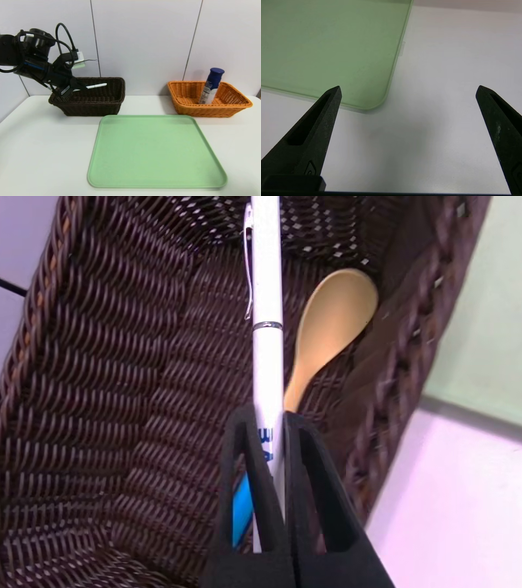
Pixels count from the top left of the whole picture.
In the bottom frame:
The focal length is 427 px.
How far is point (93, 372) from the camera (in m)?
0.261
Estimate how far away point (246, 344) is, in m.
0.279
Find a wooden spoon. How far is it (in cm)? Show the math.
Pixel: (332, 321)
Opposite edges: (300, 321), (339, 353)
Apparent size = sqrt((339 - 300)^2 + (353 - 321)^2) = 50 px
True size: about 3.0 cm
Depth = focal length * true size / apparent size = 427 * 3.0 / 50 = 25.6 cm
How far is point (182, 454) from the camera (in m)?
0.293
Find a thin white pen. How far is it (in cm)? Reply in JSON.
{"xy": [266, 315], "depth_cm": 13.6}
